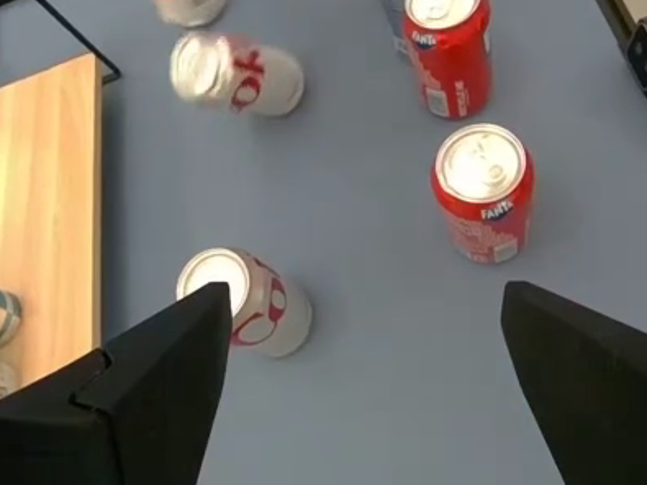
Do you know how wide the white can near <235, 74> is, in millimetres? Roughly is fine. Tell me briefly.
The width across the white can near <235, 74> works out to 60 millimetres.
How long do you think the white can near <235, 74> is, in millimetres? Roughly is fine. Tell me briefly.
The length of the white can near <235, 74> is about 131 millimetres.
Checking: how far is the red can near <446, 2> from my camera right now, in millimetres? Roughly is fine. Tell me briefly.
Along the camera's viewing axis, the red can near <446, 2> is 381 millimetres out.
